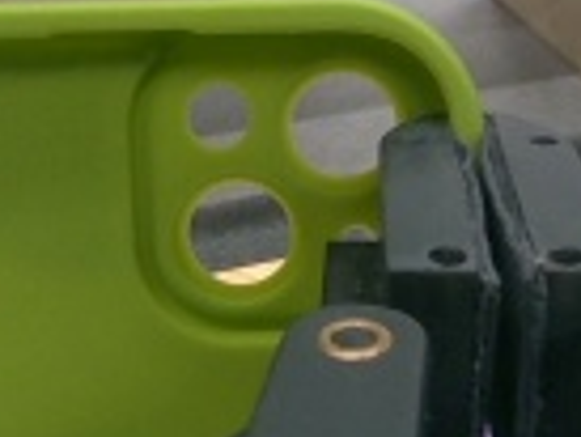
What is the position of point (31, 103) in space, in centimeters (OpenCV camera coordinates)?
(-3.0, -1.3, 10.9)

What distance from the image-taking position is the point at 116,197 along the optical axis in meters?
0.113

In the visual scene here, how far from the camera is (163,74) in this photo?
0.352ft

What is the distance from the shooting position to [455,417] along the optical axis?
80mm

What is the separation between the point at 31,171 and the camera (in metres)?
0.111

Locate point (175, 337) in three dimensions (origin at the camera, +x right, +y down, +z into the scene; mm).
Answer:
(-14, 15, 119)

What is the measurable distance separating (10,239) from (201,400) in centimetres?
3.1

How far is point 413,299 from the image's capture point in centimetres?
7.8

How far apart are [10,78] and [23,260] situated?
0.87 inches

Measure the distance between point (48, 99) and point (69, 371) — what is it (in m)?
0.034

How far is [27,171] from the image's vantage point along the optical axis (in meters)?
0.111

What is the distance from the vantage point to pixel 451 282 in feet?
0.255

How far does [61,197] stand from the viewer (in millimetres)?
112

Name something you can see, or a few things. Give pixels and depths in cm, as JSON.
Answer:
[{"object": "green phone case", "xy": [6, 333], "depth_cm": 11.6}]
